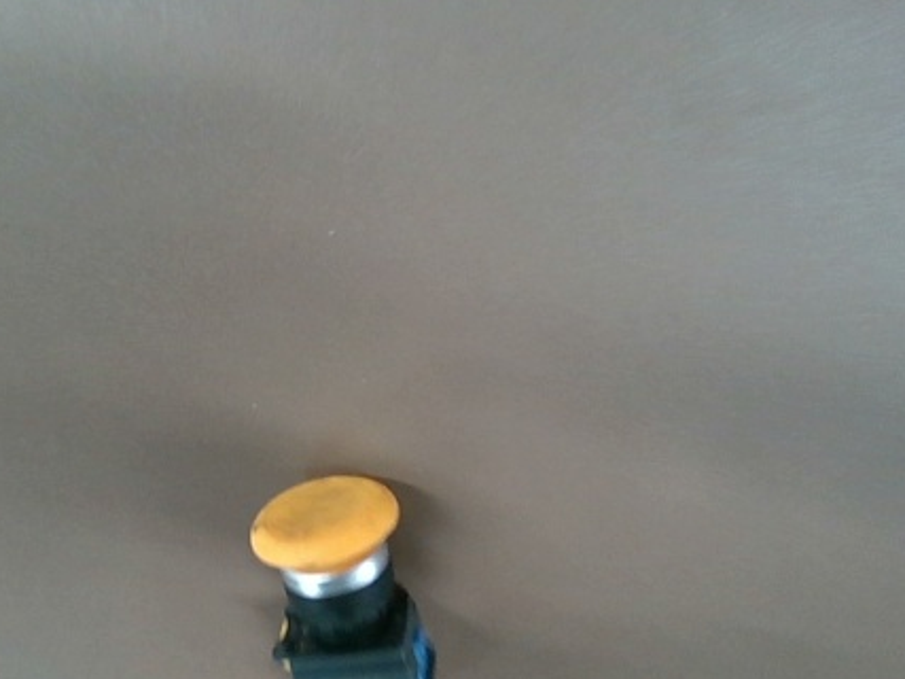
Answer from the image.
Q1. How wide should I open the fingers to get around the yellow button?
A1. around 3.8 centimeters

